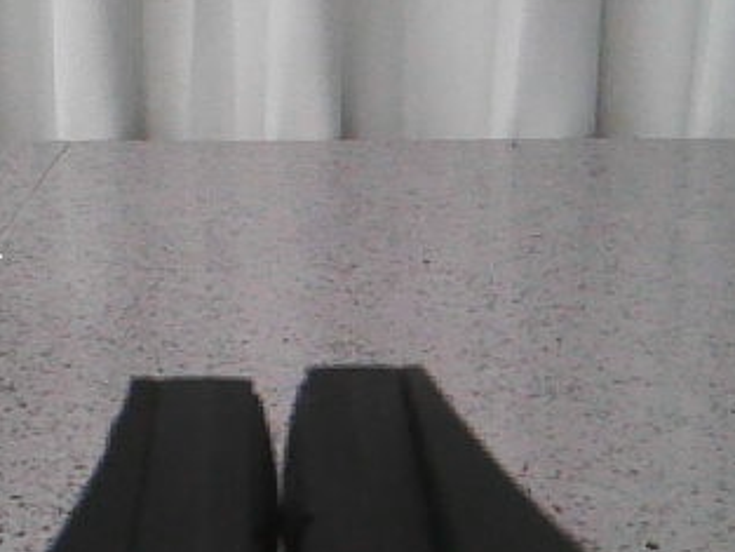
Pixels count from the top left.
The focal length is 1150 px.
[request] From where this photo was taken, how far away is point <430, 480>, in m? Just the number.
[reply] 0.092
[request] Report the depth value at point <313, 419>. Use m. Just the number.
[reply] 0.101
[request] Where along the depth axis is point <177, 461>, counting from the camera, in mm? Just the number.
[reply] 93
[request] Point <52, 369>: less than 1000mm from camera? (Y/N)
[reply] Y
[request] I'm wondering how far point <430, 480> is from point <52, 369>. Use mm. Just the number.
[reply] 352
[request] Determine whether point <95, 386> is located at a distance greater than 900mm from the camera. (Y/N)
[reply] N
